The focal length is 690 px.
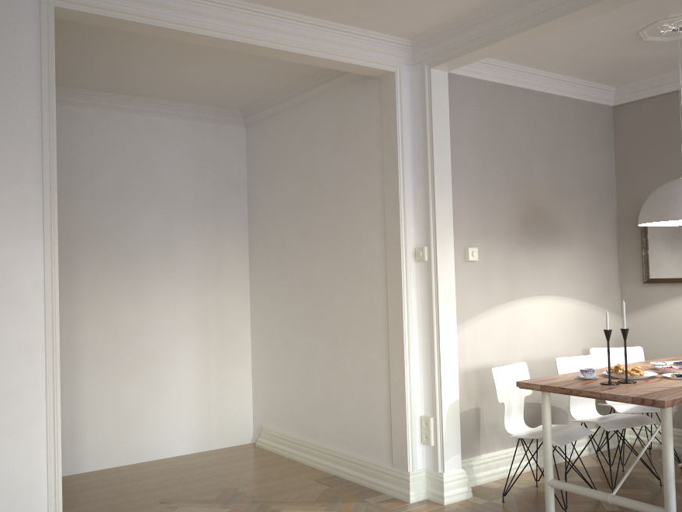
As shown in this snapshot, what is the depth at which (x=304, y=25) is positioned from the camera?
3793mm

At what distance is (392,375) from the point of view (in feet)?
14.0

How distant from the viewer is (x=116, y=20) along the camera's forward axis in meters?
3.27

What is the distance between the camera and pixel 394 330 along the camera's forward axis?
426 cm

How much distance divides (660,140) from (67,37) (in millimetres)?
4213

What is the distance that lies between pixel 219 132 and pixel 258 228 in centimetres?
87

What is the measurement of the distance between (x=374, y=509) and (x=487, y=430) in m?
1.01

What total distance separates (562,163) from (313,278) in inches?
80.1

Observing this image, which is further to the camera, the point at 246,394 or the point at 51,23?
the point at 246,394

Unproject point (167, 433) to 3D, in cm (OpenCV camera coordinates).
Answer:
(-135, 138, 532)

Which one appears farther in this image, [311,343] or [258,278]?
[258,278]

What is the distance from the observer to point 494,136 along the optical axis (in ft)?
15.5

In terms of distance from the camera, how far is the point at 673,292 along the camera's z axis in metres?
5.17

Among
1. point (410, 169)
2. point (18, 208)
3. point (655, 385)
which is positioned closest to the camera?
point (18, 208)

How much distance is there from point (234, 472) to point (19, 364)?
7.53 feet

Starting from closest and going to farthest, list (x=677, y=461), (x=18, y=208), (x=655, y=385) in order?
(x=18, y=208)
(x=655, y=385)
(x=677, y=461)

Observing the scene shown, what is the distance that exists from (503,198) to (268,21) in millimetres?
2046

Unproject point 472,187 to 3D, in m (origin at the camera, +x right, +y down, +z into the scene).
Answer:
(0.87, -0.46, 4.59)

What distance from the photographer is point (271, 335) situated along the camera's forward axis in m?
5.50

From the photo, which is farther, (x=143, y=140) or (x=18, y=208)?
(x=143, y=140)

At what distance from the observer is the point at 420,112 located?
426 cm

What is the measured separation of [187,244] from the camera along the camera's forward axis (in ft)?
18.0

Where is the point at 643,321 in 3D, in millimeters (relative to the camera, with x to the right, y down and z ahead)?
(2333, 506, 5360)
